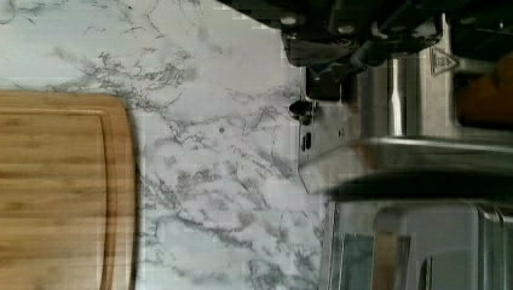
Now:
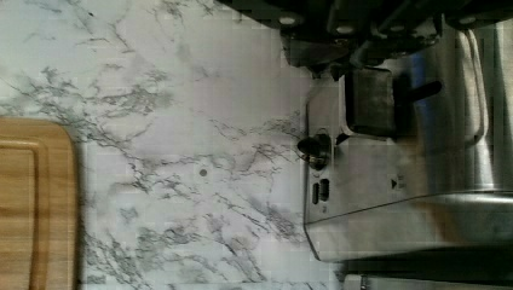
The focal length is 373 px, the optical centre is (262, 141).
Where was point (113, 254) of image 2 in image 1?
[160, 189]
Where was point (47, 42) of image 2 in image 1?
[101, 34]
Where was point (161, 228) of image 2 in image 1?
[193, 171]
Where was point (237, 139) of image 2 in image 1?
[247, 103]
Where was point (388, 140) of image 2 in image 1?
[339, 103]
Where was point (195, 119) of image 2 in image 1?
[214, 88]
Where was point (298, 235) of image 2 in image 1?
[295, 176]
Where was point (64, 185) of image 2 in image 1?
[123, 140]
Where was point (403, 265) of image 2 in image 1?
[359, 191]
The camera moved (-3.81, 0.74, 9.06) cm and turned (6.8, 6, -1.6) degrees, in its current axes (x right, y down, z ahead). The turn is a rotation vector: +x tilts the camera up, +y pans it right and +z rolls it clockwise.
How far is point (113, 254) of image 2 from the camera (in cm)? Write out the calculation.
Match in image 1: (160, 189)
Lens distortion: small
Without the rotation = (160, 189) rotated by (-6.8, -6, 1.6) degrees = (112, 234)
Disparity in y = 234 - 254 = -20 px
Pixels from centre = 234 - 141 = 93 px
Depth = (focal length · move down - pixels from centre · move ahead) / disparity = (373 · 0.74 - 93 · 9.06) / (-20) = (276.02 - 842.58) / (-20) = -566.56 / (-20) = 28.3 cm
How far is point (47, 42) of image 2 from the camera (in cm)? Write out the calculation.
Match in image 1: (101, 34)
Lens distortion: small
Without the rotation = (101, 34) rotated by (-6.8, -6, 1.6) degrees = (60, 71)
Disparity in y = 71 - 42 = 29 px
Pixels from centre = 71 - 141 = -70 px
Depth = (focal length · move down - pixels from centre · move ahead) / disparity = (373 · 0.74 - (-70) · 9.06) / 29 = (276.02 - (-634.2)) / 29 = 910.22 / 29 = 31.4 cm
